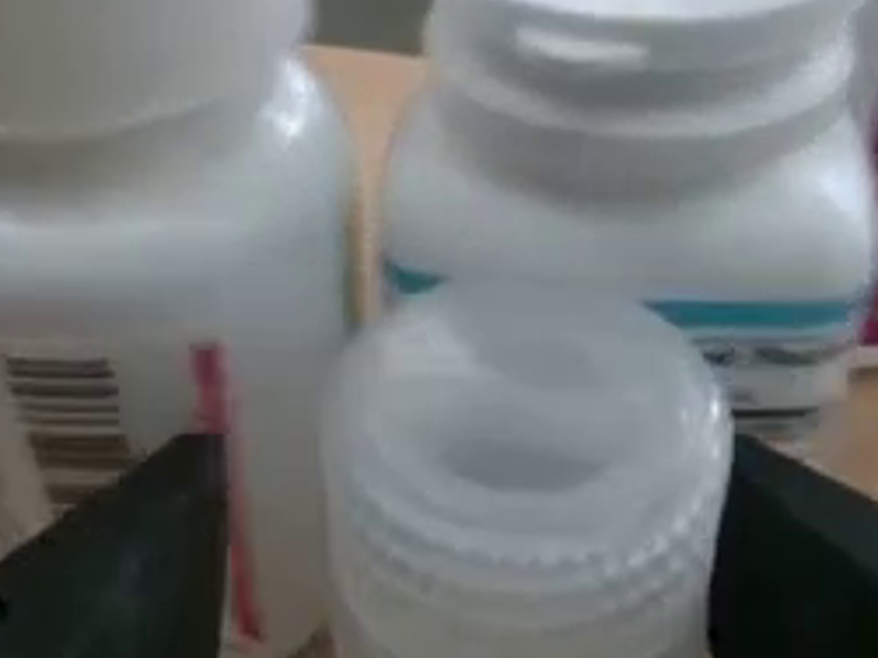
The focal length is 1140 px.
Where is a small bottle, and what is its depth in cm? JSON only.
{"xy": [627, 159], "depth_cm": 9.6}
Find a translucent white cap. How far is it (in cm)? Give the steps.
Pixel: (526, 435)
Edges: (330, 488), (722, 488)
Apparent span = 722 - 330 = 392 px
Real span: about 3.0 cm
Distance = focal length * real span / apparent span = 1140 * 3.0 / 392 = 8.7 cm
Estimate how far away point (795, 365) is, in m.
0.107
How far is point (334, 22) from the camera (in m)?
2.350
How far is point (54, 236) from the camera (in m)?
0.096
